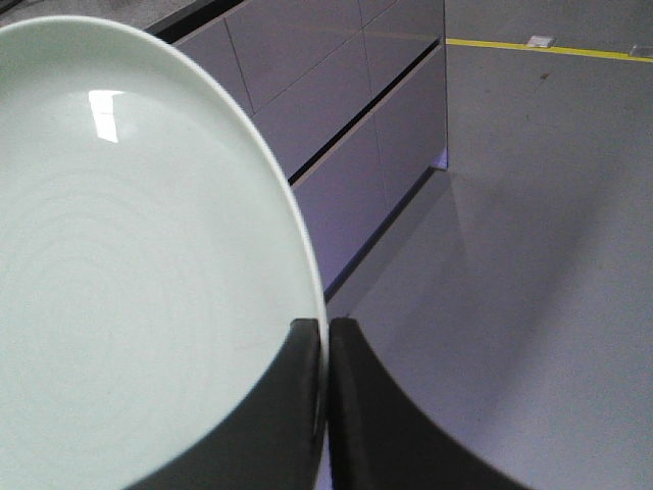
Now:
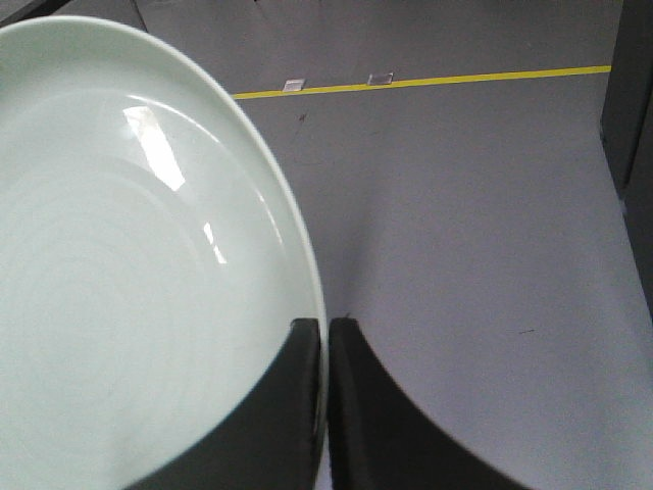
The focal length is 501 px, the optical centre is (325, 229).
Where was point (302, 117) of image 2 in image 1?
[544, 76]
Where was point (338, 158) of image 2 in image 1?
[578, 126]
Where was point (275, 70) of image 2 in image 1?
[522, 23]
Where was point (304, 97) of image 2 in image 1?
[550, 56]
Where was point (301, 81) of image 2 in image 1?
[550, 38]
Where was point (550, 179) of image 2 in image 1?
out of view
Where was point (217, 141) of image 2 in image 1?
moved
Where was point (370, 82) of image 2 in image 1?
[633, 52]
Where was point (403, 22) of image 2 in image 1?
out of view
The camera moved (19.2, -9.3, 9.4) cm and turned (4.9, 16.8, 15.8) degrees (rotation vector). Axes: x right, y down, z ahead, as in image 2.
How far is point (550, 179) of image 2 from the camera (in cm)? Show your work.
Same point in image 1: out of view, so can't triangulate
Estimated depth ≈ 166.9 cm
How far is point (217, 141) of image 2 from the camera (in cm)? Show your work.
Same point in image 1: it moved, so can't triangulate
Estimated depth ≈ 15.3 cm
